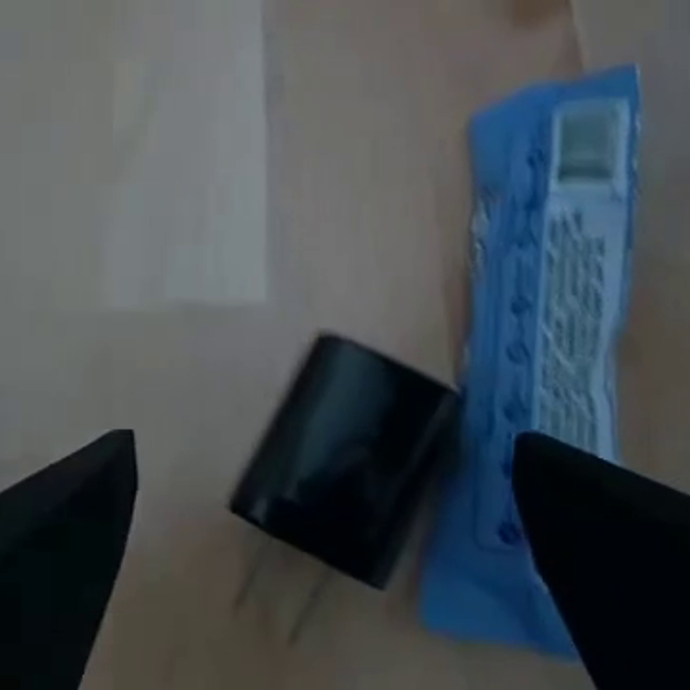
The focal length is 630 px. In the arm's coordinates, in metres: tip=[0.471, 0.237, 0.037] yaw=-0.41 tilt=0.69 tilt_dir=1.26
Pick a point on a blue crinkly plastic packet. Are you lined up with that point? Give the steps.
Blue crinkly plastic packet: pixel (539, 328)
Where the gripper would land, going straight down: (331, 455)
Offset right in the picture ≈ 0.044 m
Offset up in the picture ≈ 0.027 m
Picture right, in the arm's axes = (cos(yaw), sin(yaw)) = (cos(-0.41), sin(-0.41)) = (0.917, -0.399)
Picture up, in the arm's axes = (-sin(yaw), cos(yaw)) = (0.399, 0.917)
Move = offset right · picture right + offset up · picture up = 0.044 · (0.917, -0.399) + 0.027 · (0.399, 0.917) = (0.051, 0.007) m
Target = tip + move = (0.471, 0.237) + (0.051, 0.007) = (0.522, 0.244) m
Distance to move = √(0.051² + 0.007²) = 0.051 m
Lined up (within 0.02 m)? 0.051 ≥ 0.02, so no
